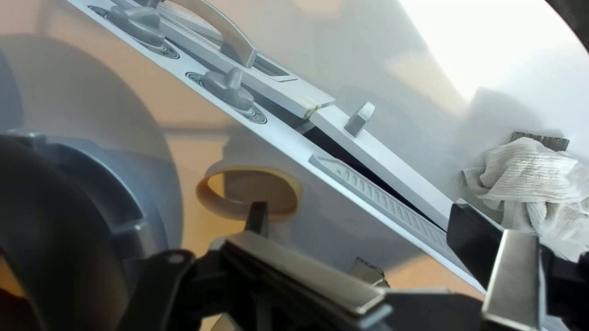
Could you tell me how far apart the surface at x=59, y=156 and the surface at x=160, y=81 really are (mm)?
67 mm
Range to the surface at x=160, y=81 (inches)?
6.8 in
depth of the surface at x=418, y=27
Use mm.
547 mm
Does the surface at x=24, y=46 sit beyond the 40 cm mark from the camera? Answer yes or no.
no
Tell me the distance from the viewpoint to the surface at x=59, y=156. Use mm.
177 mm
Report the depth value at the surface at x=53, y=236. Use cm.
11.3 cm
